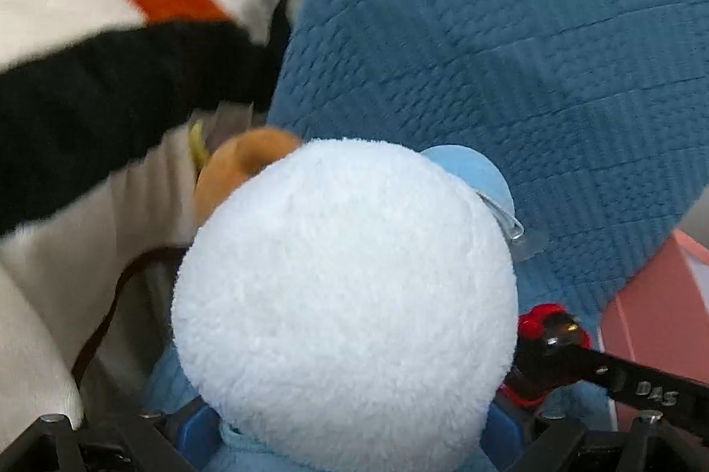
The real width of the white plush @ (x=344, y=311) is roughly 0.090 metres.
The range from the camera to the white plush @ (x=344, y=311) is 0.103 metres.
